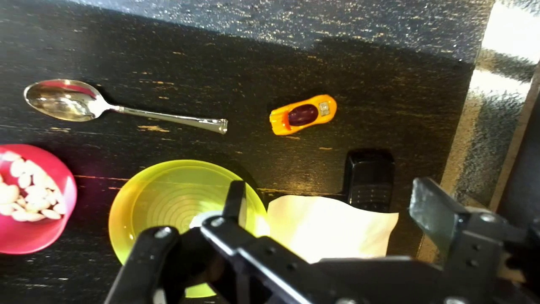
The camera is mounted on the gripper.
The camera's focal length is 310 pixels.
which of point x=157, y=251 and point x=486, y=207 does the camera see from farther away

I think point x=486, y=207.

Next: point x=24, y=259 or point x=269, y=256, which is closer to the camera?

Point x=269, y=256 is in front.

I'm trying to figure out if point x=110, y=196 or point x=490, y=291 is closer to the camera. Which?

Point x=490, y=291 sits closer.

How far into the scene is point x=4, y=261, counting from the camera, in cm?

It's about 38.2cm away.

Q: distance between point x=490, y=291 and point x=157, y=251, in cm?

approx 9.1cm

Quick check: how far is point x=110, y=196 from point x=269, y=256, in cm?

approx 33.7cm

